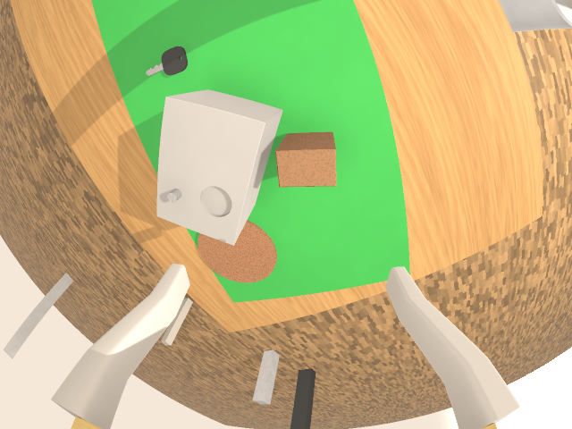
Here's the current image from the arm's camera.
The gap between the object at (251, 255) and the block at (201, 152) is 2.2 cm.
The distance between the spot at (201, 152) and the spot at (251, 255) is 16.2 cm.
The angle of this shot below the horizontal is 59 degrees.
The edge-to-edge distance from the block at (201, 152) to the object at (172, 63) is 3.3 cm.
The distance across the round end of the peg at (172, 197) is 0.8 cm.
